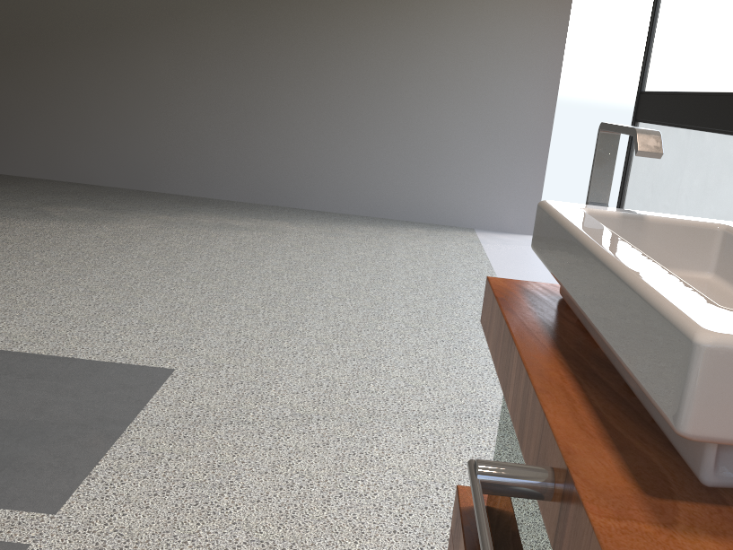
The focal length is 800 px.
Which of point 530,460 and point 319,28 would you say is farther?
point 319,28

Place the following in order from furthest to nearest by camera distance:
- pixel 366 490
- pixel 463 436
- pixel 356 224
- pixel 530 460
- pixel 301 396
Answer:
pixel 356 224, pixel 301 396, pixel 463 436, pixel 366 490, pixel 530 460

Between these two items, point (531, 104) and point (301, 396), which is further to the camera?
point (531, 104)

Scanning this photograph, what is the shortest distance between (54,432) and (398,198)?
4.31 metres

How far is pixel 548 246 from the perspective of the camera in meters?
1.17

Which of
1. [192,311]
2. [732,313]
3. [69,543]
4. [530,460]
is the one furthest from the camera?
[192,311]

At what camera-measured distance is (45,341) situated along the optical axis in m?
2.86

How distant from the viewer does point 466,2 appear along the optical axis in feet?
19.3

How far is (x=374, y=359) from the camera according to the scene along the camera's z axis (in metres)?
3.02

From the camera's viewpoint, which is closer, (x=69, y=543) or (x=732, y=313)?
(x=732, y=313)

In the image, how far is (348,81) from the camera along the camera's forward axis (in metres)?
6.04

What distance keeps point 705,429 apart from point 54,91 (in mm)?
6353

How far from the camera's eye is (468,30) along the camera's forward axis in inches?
233

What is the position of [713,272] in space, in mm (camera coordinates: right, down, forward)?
(555, -4, 1250)

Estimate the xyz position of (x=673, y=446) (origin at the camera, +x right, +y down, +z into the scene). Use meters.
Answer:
(0.29, 0.16, 0.74)

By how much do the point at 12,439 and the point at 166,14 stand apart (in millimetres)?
4577

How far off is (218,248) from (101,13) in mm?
2568

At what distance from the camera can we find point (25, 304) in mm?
3236

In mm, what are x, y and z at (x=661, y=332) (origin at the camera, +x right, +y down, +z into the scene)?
(247, 48, 656)

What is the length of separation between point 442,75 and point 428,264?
6.22 feet

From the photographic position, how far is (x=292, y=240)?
5.05m

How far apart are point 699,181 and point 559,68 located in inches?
95.3

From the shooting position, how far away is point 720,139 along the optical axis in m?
3.64
